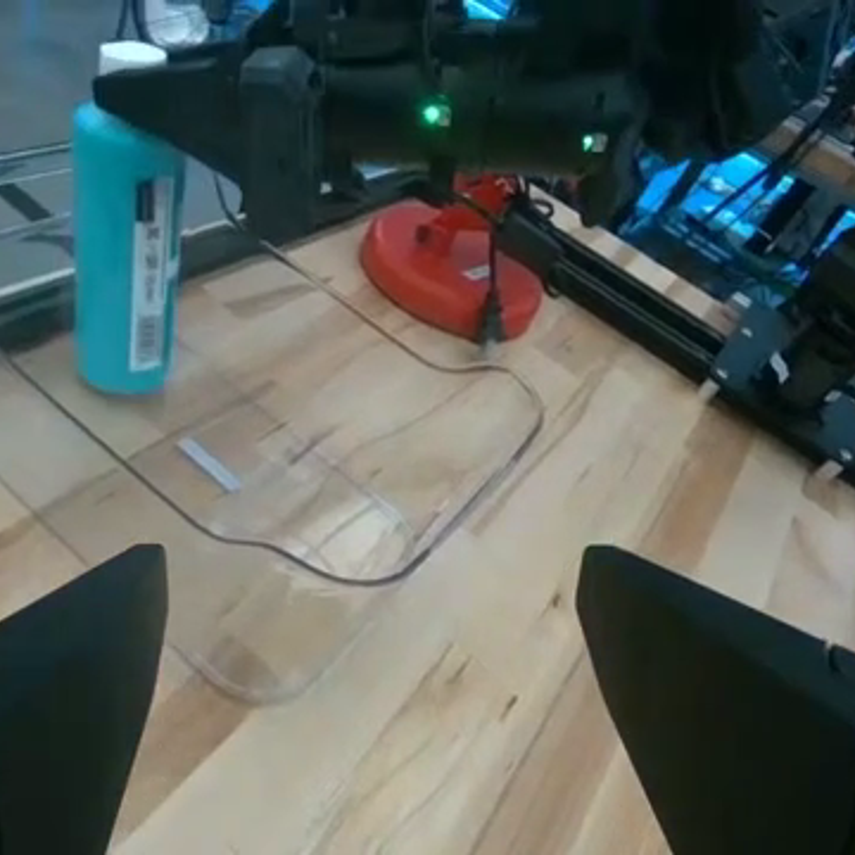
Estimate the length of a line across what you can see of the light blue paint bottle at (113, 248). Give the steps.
True size ≈ 4.7 cm
Edge pixels: (74, 248), (179, 248)
Apparent size = 179 - 74 = 105 px
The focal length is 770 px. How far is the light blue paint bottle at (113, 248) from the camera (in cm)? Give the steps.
Depth = focal length * true size / apparent size = 770 * 4.7 / 105 = 34.5 cm
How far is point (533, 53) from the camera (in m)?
0.270
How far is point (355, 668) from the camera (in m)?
0.343
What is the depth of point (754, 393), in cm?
61.8
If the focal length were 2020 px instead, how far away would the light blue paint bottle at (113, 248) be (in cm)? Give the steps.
Depth = focal length * true size / apparent size = 2020 * 4.7 / 105 = 90.4 cm
